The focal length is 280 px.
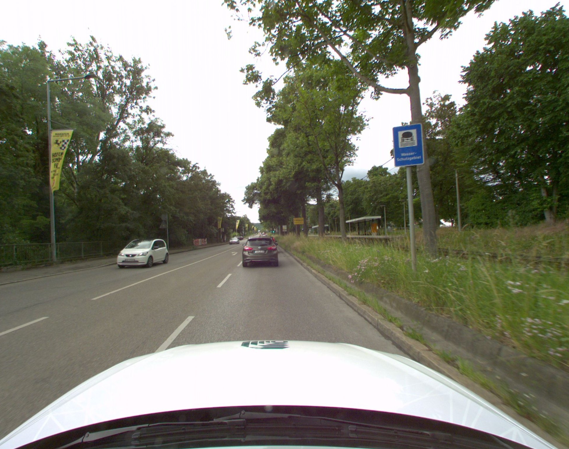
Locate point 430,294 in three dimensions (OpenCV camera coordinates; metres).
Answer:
(2.16, 1.04, 4.43)

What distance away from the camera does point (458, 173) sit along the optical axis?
26.8 m

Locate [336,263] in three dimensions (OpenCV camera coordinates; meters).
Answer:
(1.62, 1.26, 9.33)

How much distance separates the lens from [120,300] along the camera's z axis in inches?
254

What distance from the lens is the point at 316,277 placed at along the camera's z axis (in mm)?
10034

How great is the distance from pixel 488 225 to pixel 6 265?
1221 inches

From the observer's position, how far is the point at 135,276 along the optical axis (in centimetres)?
1025

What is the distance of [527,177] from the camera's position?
1965 centimetres

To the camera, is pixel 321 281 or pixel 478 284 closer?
pixel 478 284

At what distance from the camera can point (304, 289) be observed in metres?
7.91

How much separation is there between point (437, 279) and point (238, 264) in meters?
11.1

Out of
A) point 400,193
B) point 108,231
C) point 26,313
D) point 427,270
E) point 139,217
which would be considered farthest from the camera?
point 400,193

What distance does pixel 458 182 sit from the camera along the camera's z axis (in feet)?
87.8

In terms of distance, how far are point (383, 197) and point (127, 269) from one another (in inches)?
1568

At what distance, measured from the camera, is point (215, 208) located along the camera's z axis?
54858mm

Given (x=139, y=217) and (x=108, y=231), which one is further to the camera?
(x=139, y=217)

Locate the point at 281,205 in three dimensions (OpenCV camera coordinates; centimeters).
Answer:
(-63, -255, 3868)

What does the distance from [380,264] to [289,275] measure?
165 inches

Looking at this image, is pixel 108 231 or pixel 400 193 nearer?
pixel 108 231

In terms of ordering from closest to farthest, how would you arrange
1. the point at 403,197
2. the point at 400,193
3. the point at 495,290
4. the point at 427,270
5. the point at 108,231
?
the point at 495,290
the point at 427,270
the point at 108,231
the point at 403,197
the point at 400,193

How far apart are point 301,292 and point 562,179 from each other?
2054 cm

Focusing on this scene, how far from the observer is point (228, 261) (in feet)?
55.4

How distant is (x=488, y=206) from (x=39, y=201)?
33.9m
